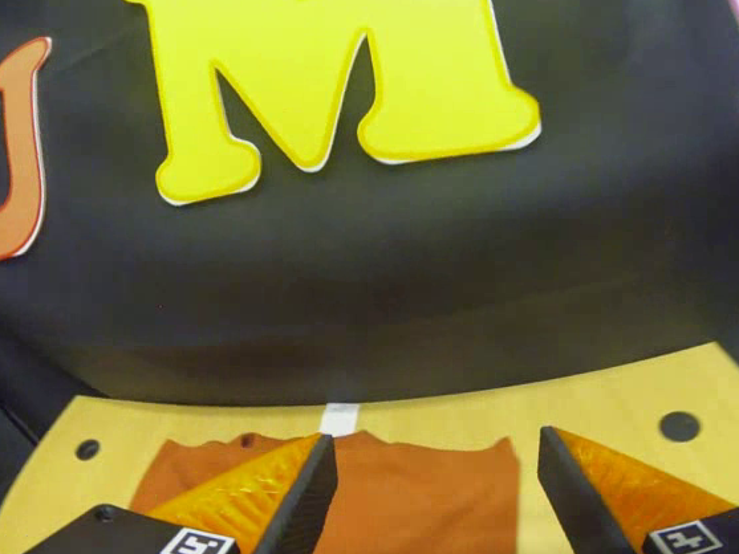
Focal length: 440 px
[request] For this photo, is pixel (402, 550) or pixel (616, 249) closer to the camera?
[reply] pixel (402, 550)
[request] i need the depth for pixel (252, 105)
(Unit: inches)
[reply] 13.6 inches
[request] Along the optical axis, what's the offset from pixel (583, 48) to pixel (374, 370) in inches?
[reply] 9.3 inches
[request] Estimate the distance from the camera to pixel (349, 13). (Unit: inches)
[reply] 11.8 inches
[request] camera to pixel (411, 33) distance pls
(Unit: inches)
[reply] 12.1 inches
